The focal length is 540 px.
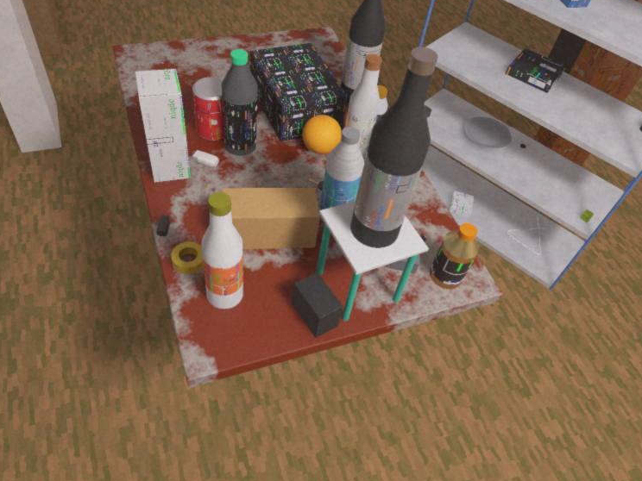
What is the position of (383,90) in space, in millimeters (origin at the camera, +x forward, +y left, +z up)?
(1132, -131, 314)

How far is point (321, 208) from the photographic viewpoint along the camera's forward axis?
102.5 centimetres

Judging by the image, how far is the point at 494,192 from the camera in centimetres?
212.8

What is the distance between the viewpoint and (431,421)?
1527 millimetres

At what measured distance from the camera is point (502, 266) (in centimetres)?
191.5

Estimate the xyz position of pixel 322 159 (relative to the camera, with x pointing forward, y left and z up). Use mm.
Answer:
(1147, -3, 171)

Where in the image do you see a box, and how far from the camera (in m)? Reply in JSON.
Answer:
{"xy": [295, 88], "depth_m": 1.141}

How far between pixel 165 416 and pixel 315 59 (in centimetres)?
100.1

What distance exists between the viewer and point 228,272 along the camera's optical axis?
81.9 cm

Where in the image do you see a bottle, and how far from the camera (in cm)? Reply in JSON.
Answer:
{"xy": [365, 103], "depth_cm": 104.0}

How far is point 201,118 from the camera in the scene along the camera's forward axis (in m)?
1.104

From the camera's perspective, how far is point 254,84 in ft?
3.366

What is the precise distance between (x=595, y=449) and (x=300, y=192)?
120.8cm

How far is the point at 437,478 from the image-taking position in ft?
4.692

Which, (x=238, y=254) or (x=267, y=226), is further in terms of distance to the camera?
(x=267, y=226)

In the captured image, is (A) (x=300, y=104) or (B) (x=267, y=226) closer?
(B) (x=267, y=226)

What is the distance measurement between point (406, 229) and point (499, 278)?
3.802 ft

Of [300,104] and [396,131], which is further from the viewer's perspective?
[300,104]

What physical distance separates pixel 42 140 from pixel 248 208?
4.682ft
